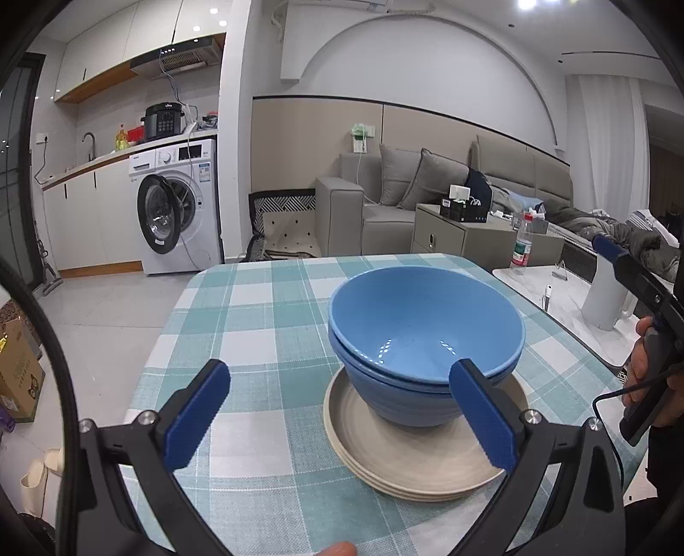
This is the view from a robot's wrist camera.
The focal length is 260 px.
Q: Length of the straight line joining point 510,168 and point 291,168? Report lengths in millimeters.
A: around 2101 millimeters
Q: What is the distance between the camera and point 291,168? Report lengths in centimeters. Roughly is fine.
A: around 190 centimeters
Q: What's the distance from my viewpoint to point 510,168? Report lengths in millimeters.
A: around 2030 millimeters
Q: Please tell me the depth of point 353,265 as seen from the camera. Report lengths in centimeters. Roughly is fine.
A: around 59 centimeters
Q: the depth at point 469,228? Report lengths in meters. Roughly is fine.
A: around 0.84 meters
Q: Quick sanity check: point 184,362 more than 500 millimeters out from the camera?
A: no
